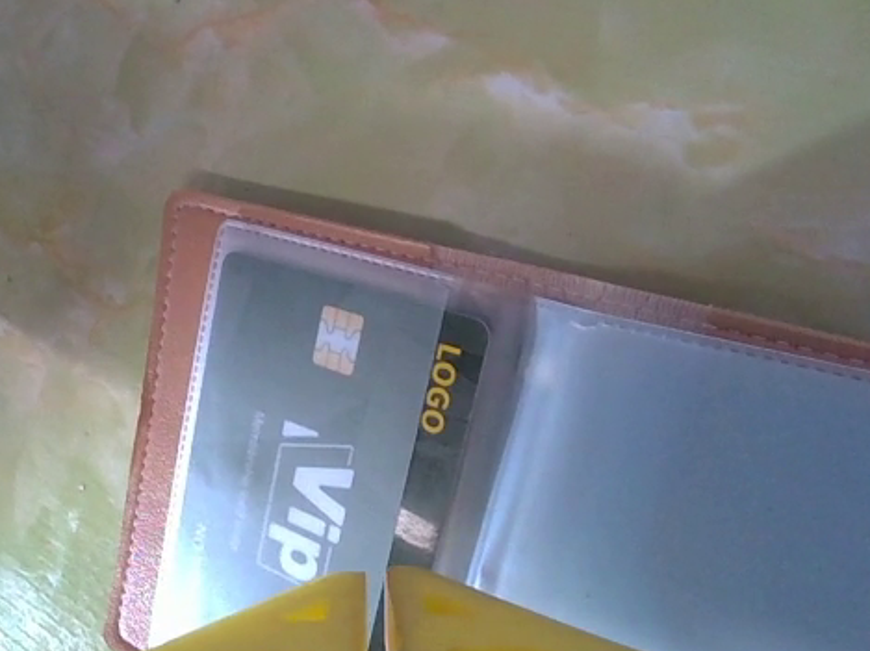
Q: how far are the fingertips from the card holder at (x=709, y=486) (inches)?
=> 2.0
